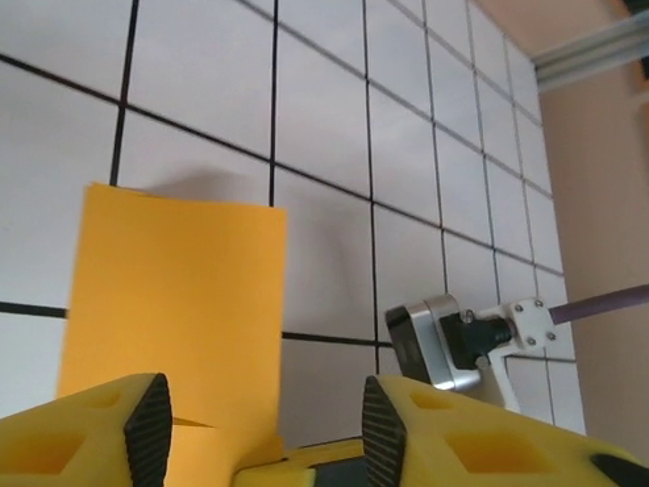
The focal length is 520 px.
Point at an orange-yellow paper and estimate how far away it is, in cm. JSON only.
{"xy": [178, 284], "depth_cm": 23.3}
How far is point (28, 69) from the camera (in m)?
0.221
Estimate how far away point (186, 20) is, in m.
0.289
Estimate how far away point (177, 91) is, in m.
0.275
